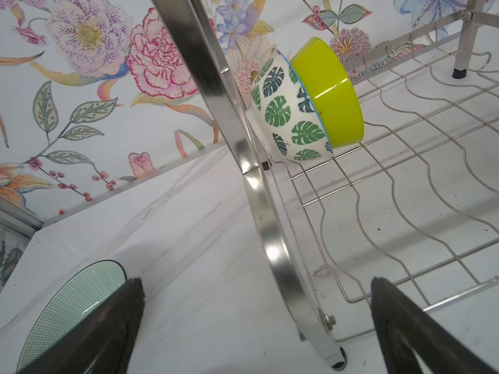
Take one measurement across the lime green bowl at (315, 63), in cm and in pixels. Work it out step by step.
True size ≈ 10.0 cm
Opposite edges: (306, 43), (356, 143)
Size in pixels = √((356 − 306)² + (143 − 43)²) = 112 px
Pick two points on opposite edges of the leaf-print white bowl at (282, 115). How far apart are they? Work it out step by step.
True size ≈ 9.0 cm
Opposite edges: (259, 73), (307, 160)
Size in pixels = √((307 − 259)² + (160 − 73)²) = 99 px
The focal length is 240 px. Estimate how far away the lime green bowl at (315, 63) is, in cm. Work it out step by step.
Depth = focal length × true size ÷ size in pixels = 240 × 10.0 ÷ 112 = 21.4 cm
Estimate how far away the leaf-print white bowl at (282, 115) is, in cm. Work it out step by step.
Depth = focal length × true size ÷ size in pixels = 240 × 9.0 ÷ 99 = 21.8 cm
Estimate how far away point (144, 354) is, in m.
0.246
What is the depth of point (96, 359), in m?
0.071
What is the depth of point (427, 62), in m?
0.391
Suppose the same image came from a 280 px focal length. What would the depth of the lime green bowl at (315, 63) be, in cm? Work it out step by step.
Depth = focal length × true size ÷ size in pixels = 280 × 10.0 ÷ 112 = 25.0 cm
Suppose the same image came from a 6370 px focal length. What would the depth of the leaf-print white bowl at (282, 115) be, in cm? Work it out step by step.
Depth = focal length × true size ÷ size in pixels = 6370 × 9.0 ÷ 99 = 579.1 cm
